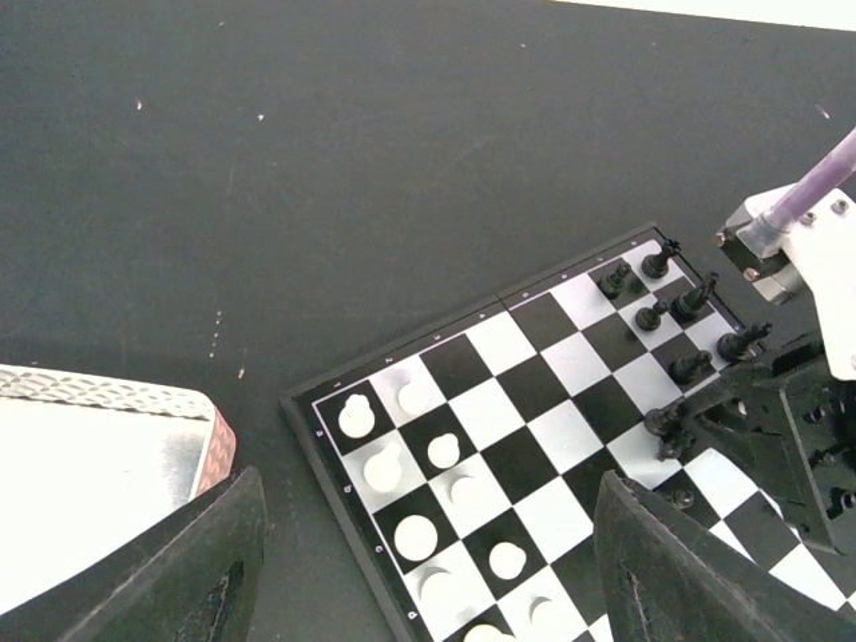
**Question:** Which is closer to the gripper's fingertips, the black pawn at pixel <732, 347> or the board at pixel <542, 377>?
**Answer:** The board.

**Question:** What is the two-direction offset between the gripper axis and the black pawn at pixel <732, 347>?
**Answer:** 0.181 m to the right; 0.078 m down.

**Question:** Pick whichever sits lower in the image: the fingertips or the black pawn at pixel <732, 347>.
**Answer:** The fingertips.

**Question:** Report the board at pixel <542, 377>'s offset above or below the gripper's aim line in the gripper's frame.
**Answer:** 0.085 m down.

